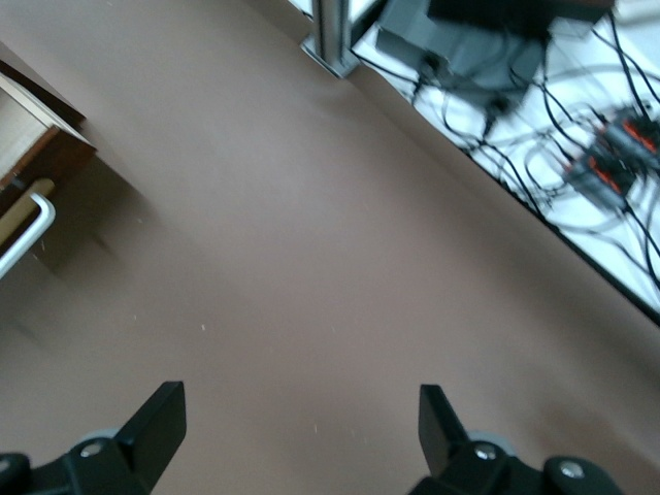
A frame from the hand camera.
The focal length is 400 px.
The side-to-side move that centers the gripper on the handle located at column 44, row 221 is 32 cm left.
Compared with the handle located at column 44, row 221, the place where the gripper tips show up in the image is lower.
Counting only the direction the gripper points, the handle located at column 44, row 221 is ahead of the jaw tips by 31 cm.
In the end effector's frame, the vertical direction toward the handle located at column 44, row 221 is up.
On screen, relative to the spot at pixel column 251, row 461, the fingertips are higher.
